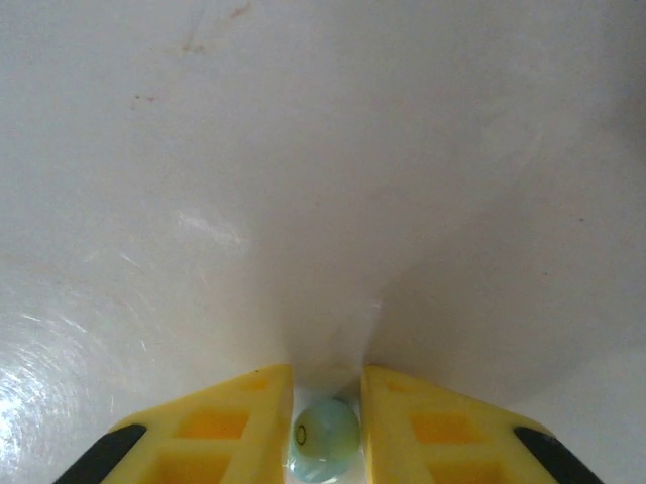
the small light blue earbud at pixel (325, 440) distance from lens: 86 millimeters
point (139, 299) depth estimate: 92 millimeters
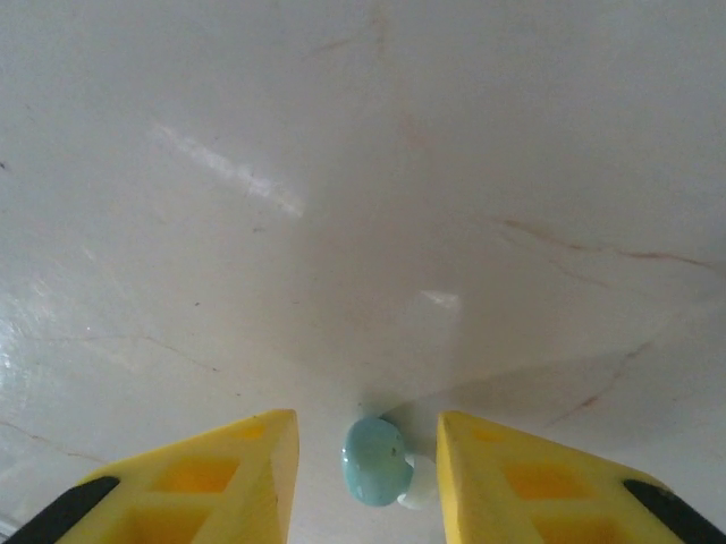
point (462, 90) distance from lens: 68 millimeters
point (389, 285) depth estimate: 88 millimeters
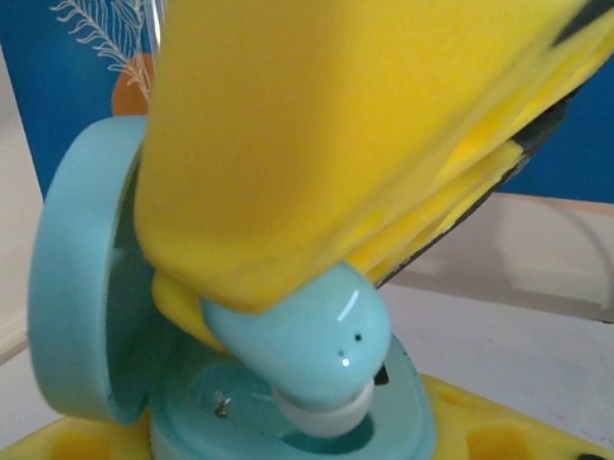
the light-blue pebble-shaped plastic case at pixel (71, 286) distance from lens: 46 millimeters
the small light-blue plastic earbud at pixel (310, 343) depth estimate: 48 millimeters
